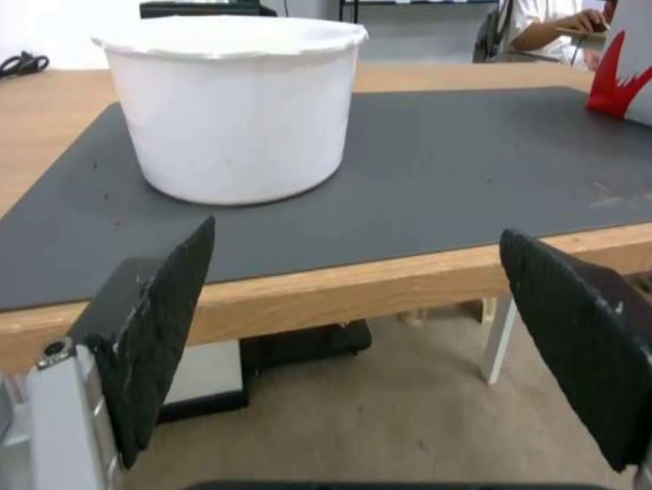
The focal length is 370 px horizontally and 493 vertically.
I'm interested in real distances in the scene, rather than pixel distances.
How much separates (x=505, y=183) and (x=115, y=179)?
36.0 centimetres

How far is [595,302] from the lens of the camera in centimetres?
8.6

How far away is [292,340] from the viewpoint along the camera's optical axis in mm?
1272

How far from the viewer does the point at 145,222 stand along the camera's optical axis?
28.1 centimetres

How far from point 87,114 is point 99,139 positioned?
4.41 inches

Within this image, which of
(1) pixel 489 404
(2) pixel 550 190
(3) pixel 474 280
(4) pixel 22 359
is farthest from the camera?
(1) pixel 489 404

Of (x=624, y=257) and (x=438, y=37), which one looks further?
(x=438, y=37)

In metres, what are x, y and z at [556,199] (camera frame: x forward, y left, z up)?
(0.330, -0.205, 0.031)

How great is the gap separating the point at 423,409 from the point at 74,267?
1.07 m

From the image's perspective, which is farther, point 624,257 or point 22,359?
point 624,257

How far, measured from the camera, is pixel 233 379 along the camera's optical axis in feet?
3.67

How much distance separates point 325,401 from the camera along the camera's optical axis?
1.15 m

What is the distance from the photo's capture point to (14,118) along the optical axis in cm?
47.1

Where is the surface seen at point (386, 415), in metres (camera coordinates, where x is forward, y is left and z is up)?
(1.119, -0.181, -0.383)

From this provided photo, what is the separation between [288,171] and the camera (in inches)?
11.82

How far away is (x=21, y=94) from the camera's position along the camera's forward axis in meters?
0.57

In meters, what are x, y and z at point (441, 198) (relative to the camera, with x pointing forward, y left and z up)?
(0.324, -0.100, 0.030)

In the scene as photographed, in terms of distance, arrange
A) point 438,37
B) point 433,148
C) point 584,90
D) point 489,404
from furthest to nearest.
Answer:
1. point 438,37
2. point 489,404
3. point 584,90
4. point 433,148

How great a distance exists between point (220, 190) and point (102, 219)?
0.296 feet

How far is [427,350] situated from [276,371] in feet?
1.75

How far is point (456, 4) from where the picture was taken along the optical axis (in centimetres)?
297.3

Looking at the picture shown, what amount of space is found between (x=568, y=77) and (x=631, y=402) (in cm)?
87.9

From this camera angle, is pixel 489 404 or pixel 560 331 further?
pixel 489 404
